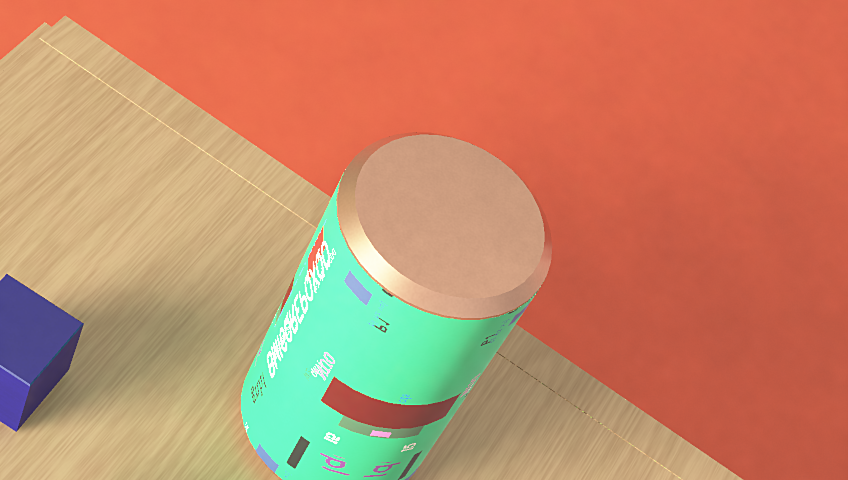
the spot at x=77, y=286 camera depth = 23 in
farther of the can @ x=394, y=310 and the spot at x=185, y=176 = The spot at x=185, y=176
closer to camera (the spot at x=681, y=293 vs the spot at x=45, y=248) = The spot at x=45, y=248
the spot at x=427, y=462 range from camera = 24 in
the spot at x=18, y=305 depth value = 22 in
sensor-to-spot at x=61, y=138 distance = 25 in
